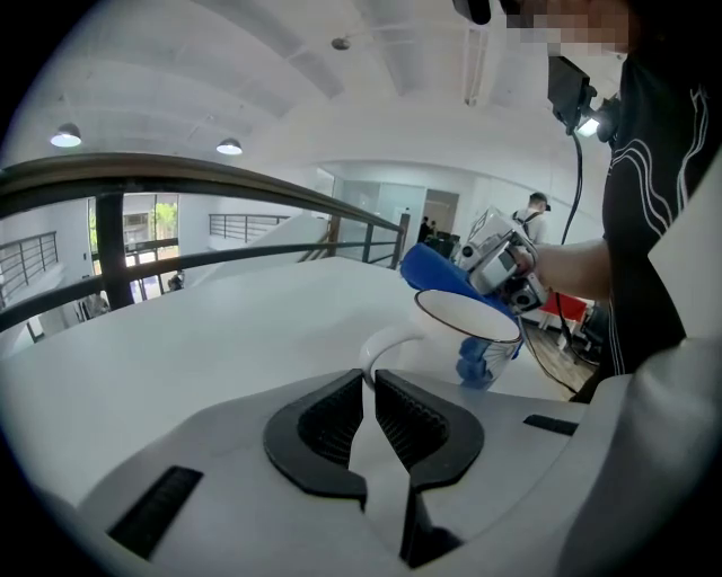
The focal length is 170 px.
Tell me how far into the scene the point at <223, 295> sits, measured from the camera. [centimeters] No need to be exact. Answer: About 26 cm.
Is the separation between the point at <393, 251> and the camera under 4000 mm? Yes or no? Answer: Yes.
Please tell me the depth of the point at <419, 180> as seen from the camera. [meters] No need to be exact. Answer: About 3.73 m.
